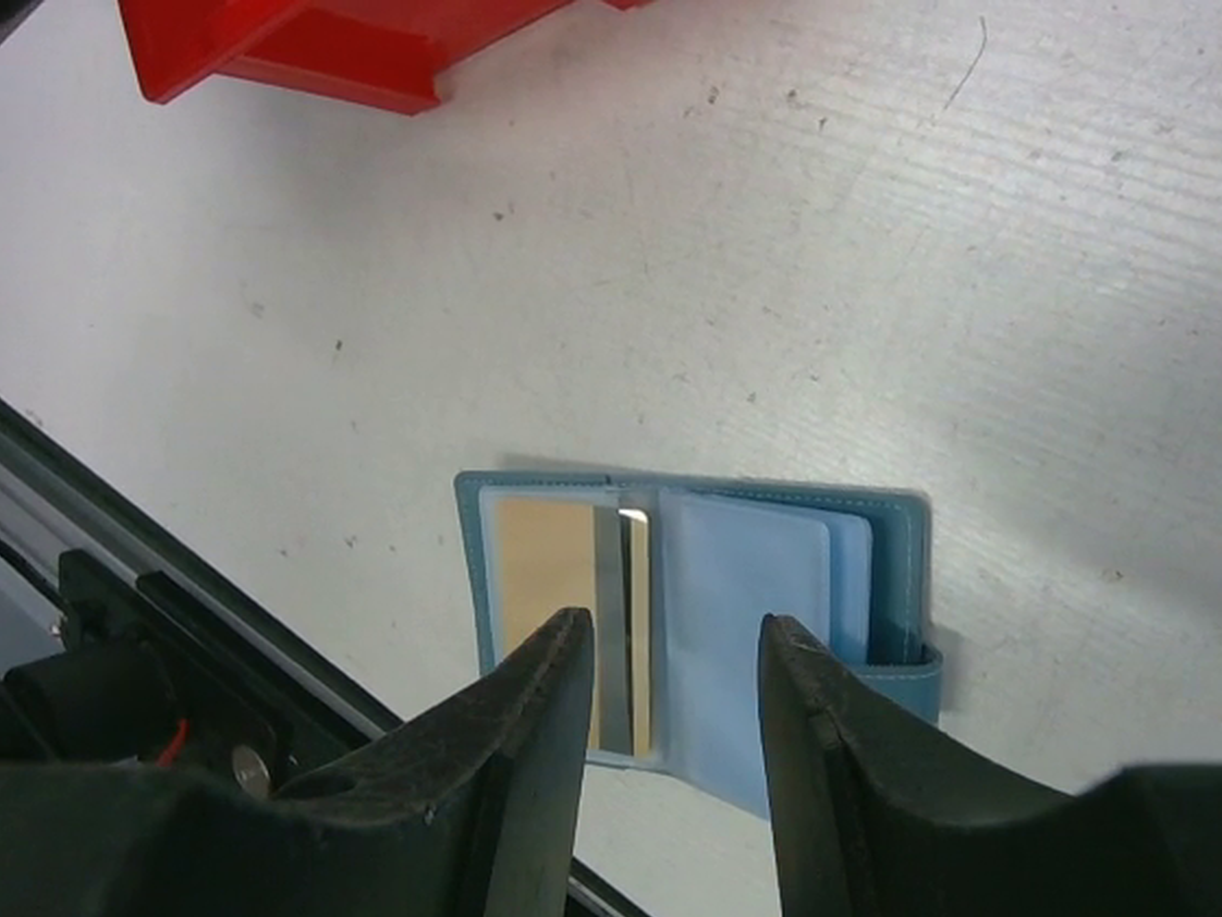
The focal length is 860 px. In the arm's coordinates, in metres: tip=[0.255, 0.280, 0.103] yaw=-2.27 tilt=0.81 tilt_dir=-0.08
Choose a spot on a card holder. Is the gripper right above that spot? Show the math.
Card holder: pixel (741, 528)
Where the gripper would land: (857, 522)
Gap right in the image ~ -0.036 m
Gap up in the image ~ -0.007 m
Image right, in the arm's axes = (cos(yaw), sin(yaw)) = (cos(-2.27), sin(-2.27)) = (-0.644, -0.765)
Image up, in the arm's axes = (-sin(yaw), cos(yaw)) = (0.765, -0.644)
Move = gap right * image right + gap up * image up = -0.036 * (-0.644, -0.765) + (-0.007) * (0.765, -0.644) = (0.018, 0.032) m
Target = tip + move = (0.255, 0.280) + (0.018, 0.032) = (0.273, 0.312) m
Length of the move = sqrt(0.018**2 + 0.032**2) = 0.037 m
Lined up (within 0.02 m)? 0.037 >= 0.02, so no
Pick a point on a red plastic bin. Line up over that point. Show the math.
Red plastic bin: pixel (373, 53)
Where the gripper would land: (857, 522)
Gap right in the image ~ -0.151 m
Gap up in the image ~ 0.129 m
Image right, in the arm's axes = (cos(yaw), sin(yaw)) = (cos(-2.27), sin(-2.27)) = (-0.644, -0.765)
Image up, in the arm's axes = (-sin(yaw), cos(yaw)) = (0.765, -0.644)
Move = gap right * image right + gap up * image up = -0.151 * (-0.644, -0.765) + 0.129 * (0.765, -0.644) = (0.196, 0.032) m
Target = tip + move = (0.255, 0.280) + (0.196, 0.032) = (0.451, 0.312) m
Length of the move = sqrt(0.196**2 + 0.032**2) = 0.199 m
Lined up to begin with (within 0.02 m)? 0.199 >= 0.02, so no
